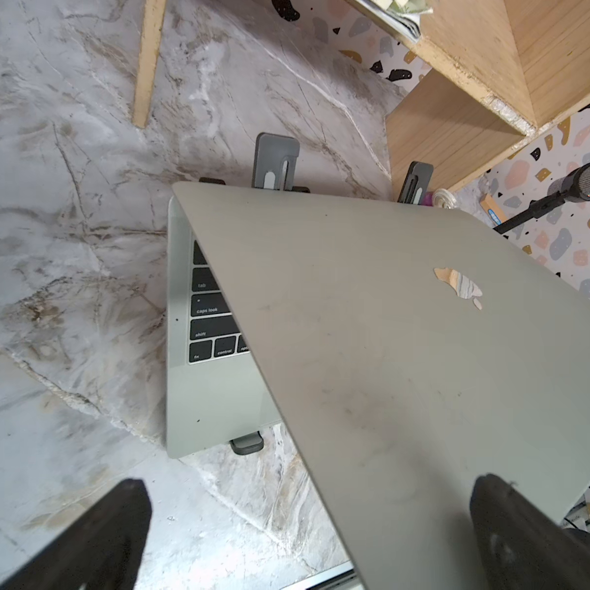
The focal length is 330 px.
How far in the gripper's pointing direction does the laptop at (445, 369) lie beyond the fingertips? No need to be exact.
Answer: Something like 0.06m.
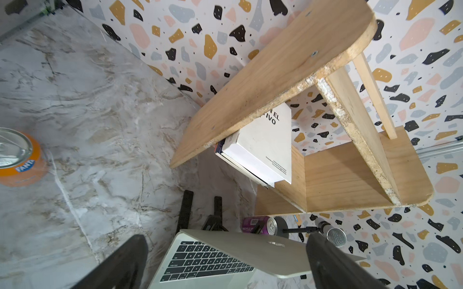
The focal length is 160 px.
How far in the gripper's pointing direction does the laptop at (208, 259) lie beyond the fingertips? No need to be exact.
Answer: Something like 0.16m.
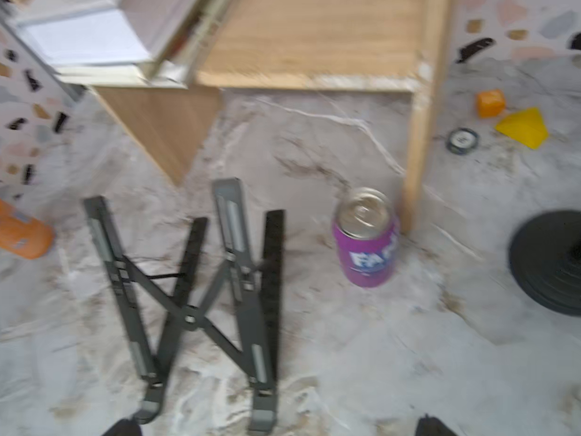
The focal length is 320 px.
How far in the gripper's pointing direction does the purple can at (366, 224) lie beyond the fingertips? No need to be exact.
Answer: Something like 0.22m.
